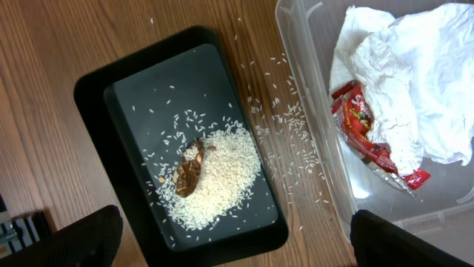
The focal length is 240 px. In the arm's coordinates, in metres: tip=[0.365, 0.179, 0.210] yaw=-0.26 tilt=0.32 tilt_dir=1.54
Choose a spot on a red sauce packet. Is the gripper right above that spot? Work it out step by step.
Red sauce packet: pixel (351, 111)
Spot straight below the gripper: (250, 137)
Offset right in the image ≈ 0.111 m
Offset up in the image ≈ 0.036 m
Image right, in the arm's axes = (cos(yaw), sin(yaw)) = (cos(-0.26), sin(-0.26)) = (0.966, -0.257)
Image up, in the arm's axes = (-sin(yaw), cos(yaw)) = (0.257, 0.966)
Move = offset right × image right + offset up × image up = 0.111 × (0.966, -0.257) + 0.036 × (0.257, 0.966) = (0.116, 0.006) m
New position = tip + move = (0.365, 0.179) + (0.116, 0.006) = (0.481, 0.185) m
Distance to move = √(0.116² + 0.006²) = 0.116 m
Lined up (within 0.02 m)? 0.116 ≥ 0.02, so no
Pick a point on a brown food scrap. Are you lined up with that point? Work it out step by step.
Brown food scrap: pixel (189, 166)
Spot straight below the gripper: (250, 137)
Offset right in the image ≈ -0.074 m
Offset up in the image ≈ -0.034 m
Image right, in the arm's axes = (cos(yaw), sin(yaw)) = (cos(-0.26), sin(-0.26)) = (0.966, -0.257)
Image up, in the arm's axes = (-sin(yaw), cos(yaw)) = (0.257, 0.966)
Move = offset right × image right + offset up × image up = -0.074 × (0.966, -0.257) + (-0.034) × (0.257, 0.966) = (-0.080, -0.014) m
New position = tip + move = (0.365, 0.179) + (-0.080, -0.014) = (0.285, 0.165) m
Distance to move = √((-0.080)² + (-0.014)²) = 0.081 m
Lined up (within 0.02 m)? 0.081 ≥ 0.02, so no
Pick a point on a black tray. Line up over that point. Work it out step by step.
Black tray: pixel (183, 63)
Spot straight below the gripper: (250, 137)
Offset right in the image ≈ -0.084 m
Offset up in the image ≈ 0.091 m
Image right, in the arm's axes = (cos(yaw), sin(yaw)) = (cos(-0.26), sin(-0.26)) = (0.966, -0.257)
Image up, in the arm's axes = (-sin(yaw), cos(yaw)) = (0.257, 0.966)
Move = offset right × image right + offset up × image up = -0.084 × (0.966, -0.257) + 0.091 × (0.257, 0.966) = (-0.058, 0.109) m
New position = tip + move = (0.365, 0.179) + (-0.058, 0.109) = (0.307, 0.288) m
Distance to move = √((-0.058)² + 0.109²) = 0.123 m
Lined up before moving (within 0.02 m)? 0.123 ≥ 0.02, so no
